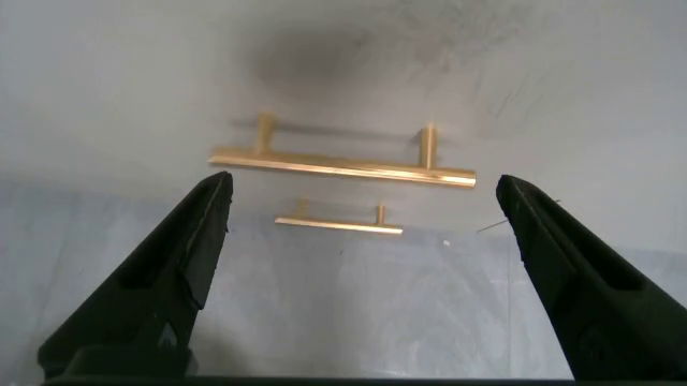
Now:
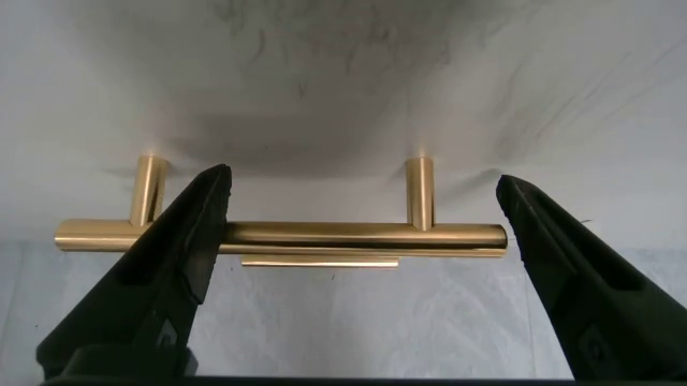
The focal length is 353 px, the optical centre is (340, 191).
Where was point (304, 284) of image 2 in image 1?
[315, 256]
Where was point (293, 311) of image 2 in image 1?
[304, 278]
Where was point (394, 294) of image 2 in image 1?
[393, 271]
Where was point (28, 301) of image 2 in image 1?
[76, 250]
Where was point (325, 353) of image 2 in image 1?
[329, 316]
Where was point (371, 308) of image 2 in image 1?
[372, 281]
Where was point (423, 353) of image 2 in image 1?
[414, 324]
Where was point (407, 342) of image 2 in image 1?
[401, 313]
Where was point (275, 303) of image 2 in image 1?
[289, 270]
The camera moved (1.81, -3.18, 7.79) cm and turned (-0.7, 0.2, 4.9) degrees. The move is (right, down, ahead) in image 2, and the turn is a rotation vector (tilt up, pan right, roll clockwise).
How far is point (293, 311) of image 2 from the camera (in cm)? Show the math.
Match in image 1: (304, 278)
Lens distortion: small
Corrected for the turn = (304, 278) rotated by (0.7, -0.2, -4.9) degrees = (310, 276)
Disparity in y = 276 − 311 = -35 px
Pixels from centre = 276 − 191 = 85 px
Depth = (focal length × move down − pixels from centre × move ahead) / disparity = (353 × (-3.18) − 85 × 7.79) / (-35) = (-1122.54 − 662.15) / (-35) = -1784.69 / (-35) = 51.0 cm
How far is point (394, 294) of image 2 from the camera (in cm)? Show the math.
Match in image 1: (393, 271)
Lens distortion: small
Corrected for the turn = (393, 271) rotated by (0.7, -0.2, -4.9) degrees = (398, 262)
Disparity in y = 262 − 294 = -32 px
Pixels from centre = 262 − 191 = 71 px
Depth = (focal length × move down − pixels from centre × move ahead) / disparity = (353 × (-3.18) − 71 × 7.79) / (-32) = (-1122.54 − 553.09) / (-32) = -1675.63 / (-32) = 52.4 cm
